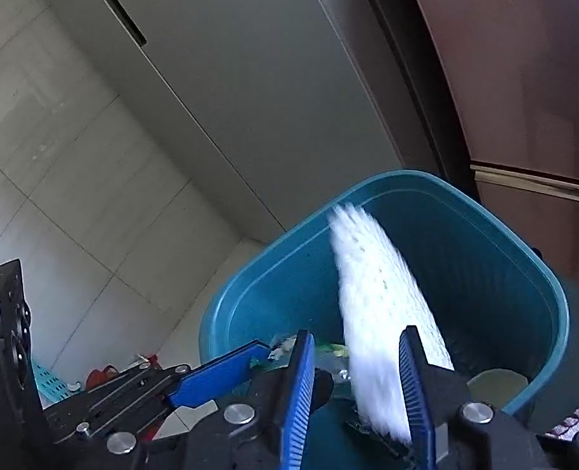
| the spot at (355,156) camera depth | 565 mm |
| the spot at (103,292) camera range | 1197 mm |
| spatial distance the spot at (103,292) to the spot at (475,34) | 1253 mm |
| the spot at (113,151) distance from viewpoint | 1119 mm |
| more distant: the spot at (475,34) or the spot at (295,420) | the spot at (475,34) |
